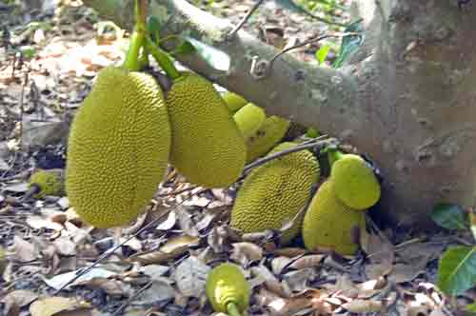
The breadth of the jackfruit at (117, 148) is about 0.22 m.
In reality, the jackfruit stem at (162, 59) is 0.03 m wide.
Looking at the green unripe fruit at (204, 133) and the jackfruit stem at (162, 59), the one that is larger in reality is the green unripe fruit.
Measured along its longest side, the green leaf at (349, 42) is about 0.14 m.
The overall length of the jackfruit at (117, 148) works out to 0.35 m.
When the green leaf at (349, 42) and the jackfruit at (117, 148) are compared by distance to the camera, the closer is the jackfruit.
